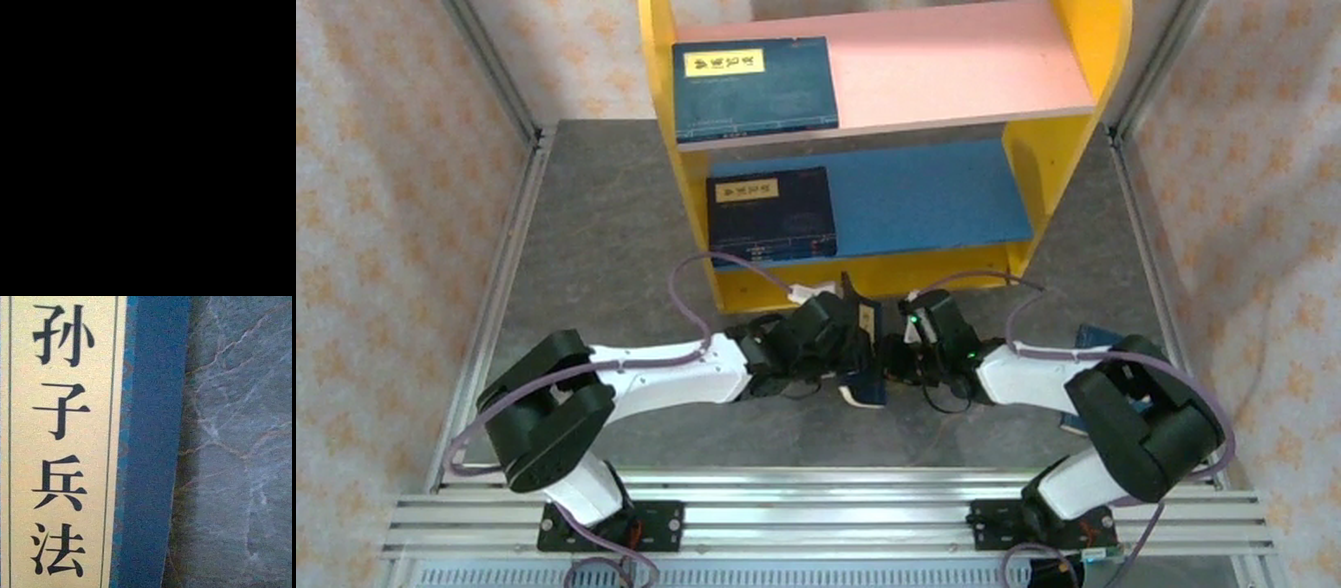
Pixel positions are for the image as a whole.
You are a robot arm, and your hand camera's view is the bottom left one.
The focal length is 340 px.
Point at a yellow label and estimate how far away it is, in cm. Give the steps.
Position in the image: (61, 447)
Edge pixels: (0, 450), (117, 450)
Apparent size = 117 − 0 = 117 px
Physical size ≈ 2.9 cm
Depth = focal length × physical size / apparent size = 340 × 2.9 / 117 = 8.4 cm
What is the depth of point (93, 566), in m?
0.09
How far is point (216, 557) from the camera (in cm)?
8.2
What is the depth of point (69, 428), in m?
0.08
